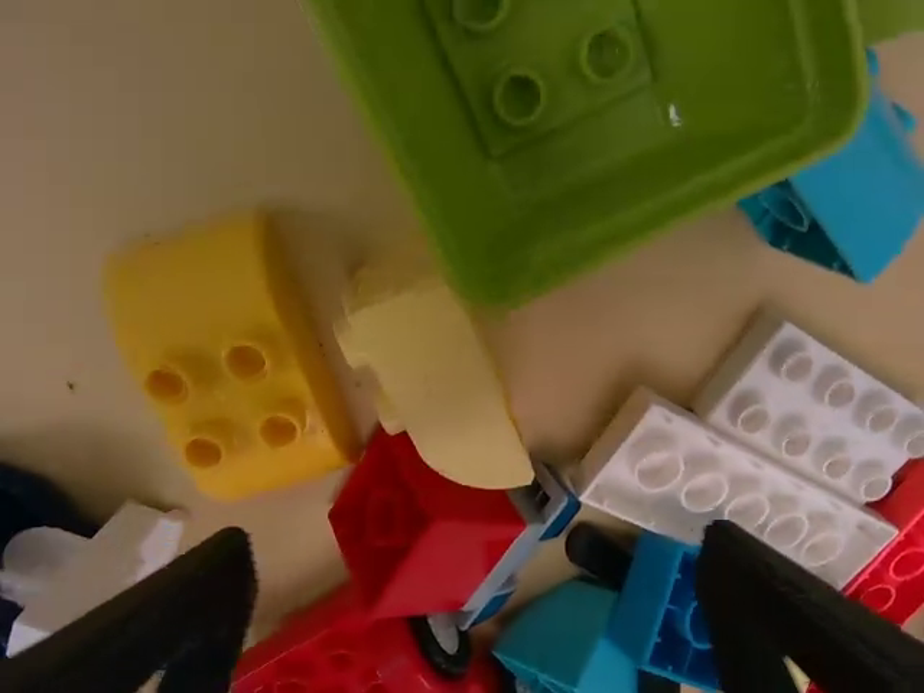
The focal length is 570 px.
Turn the image upside down: which of the yellow block at pixel (231, 355) or the red block at pixel (404, 520) would now appear higher? Answer: the red block
If the picture were mirrored horizontally, on which side of the yellow block at pixel (231, 355) would the red block at pixel (404, 520) show up, right or left? Answer: left
In a top-bottom mirrored copy of this photo, which side shows the yellow block at pixel (231, 355), right or left? Answer: left
